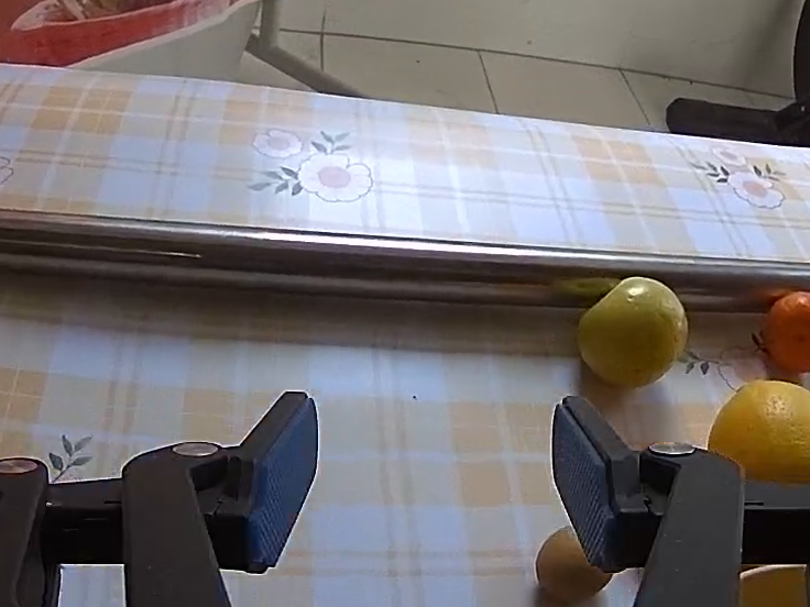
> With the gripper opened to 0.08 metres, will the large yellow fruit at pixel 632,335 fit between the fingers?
yes
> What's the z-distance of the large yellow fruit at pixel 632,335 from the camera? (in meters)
0.335 metres
